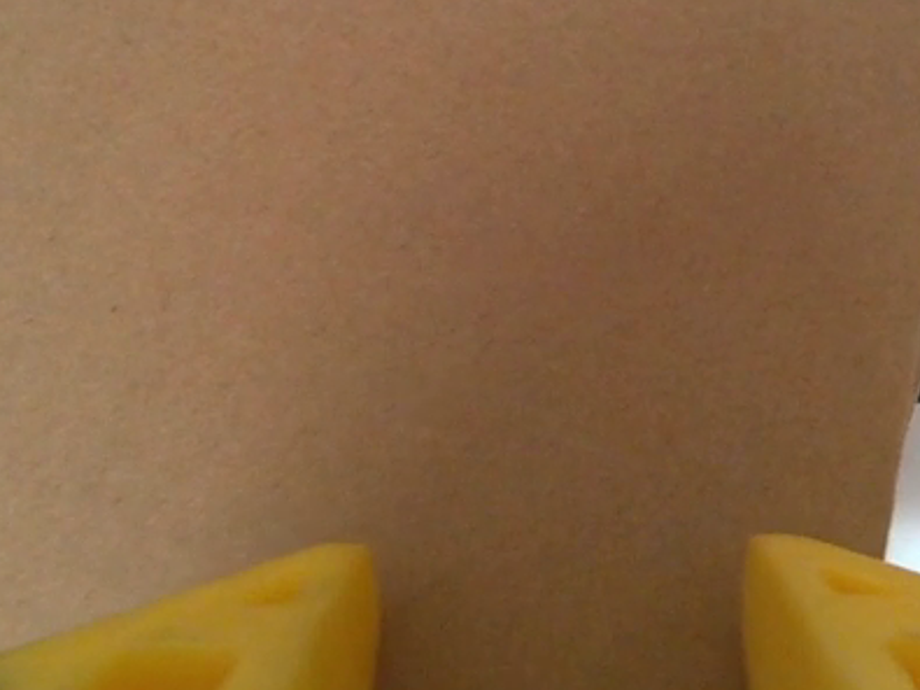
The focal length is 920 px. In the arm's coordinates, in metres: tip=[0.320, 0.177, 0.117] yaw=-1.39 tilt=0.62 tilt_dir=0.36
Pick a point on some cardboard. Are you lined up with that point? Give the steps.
Cardboard: at (299, 169)
Spot straight below the gripper: (573, 566)
Offset right in the picture ≈ -0.033 m
Offset up in the picture ≈ 0.048 m
Picture right, in the arm's axes = (cos(yaw), sin(yaw)) = (cos(-1.39), sin(-1.39)) = (0.180, -0.984)
Picture up, in the arm's axes = (-sin(yaw), cos(yaw)) = (0.984, 0.180)
Move = offset right * picture right + offset up * picture up = -0.033 * (0.180, -0.984) + 0.048 * (0.984, 0.180) = (0.041, 0.041) m
New position = tip + move = (0.320, 0.177) + (0.041, 0.041) = (0.361, 0.218) m
Distance to move = sqrt(0.041^2 + 0.041^2) = 0.058 m
Lined up (within 0.02 m)? 0.058 >= 0.02, so no
